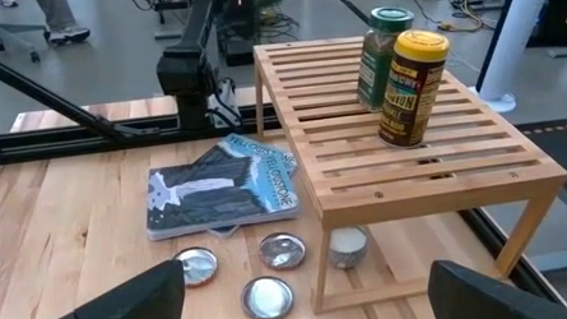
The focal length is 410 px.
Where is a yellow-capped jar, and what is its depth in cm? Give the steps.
Location: (421, 46)
Opposite edges: (397, 144), (426, 31)
Apparent size = sqrt((426 - 397)**2 + (144 - 31)**2) = 117 px
True size ~ 11.2 cm
Depth = focal length * true size / apparent size = 410 * 11.2 / 117 = 39.2 cm
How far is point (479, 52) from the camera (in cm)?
304.0
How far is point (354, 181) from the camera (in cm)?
39.9
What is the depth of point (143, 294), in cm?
7.9
